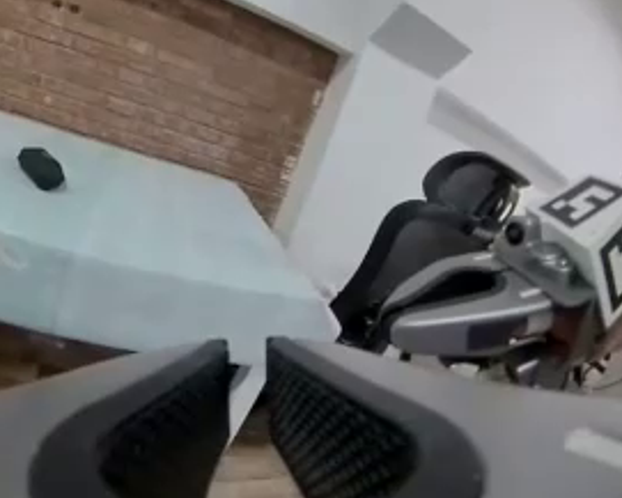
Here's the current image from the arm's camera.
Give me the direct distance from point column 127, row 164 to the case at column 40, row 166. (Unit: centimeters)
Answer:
About 41.9 centimeters.
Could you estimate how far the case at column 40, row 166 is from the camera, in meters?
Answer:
About 0.544 meters.
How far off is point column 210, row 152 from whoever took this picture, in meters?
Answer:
About 1.275 meters.
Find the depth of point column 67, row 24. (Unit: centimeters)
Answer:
About 84.1 centimeters.
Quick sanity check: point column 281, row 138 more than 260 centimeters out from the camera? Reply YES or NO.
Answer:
NO.
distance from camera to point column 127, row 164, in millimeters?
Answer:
About 949 millimeters.
